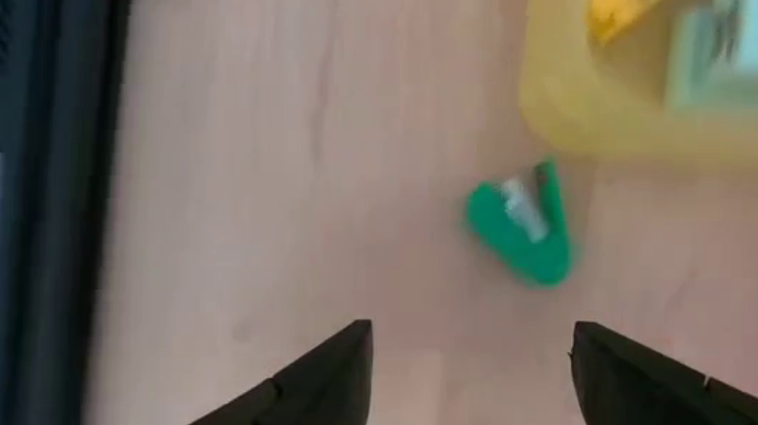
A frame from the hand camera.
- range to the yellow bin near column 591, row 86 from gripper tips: 3.7 inches
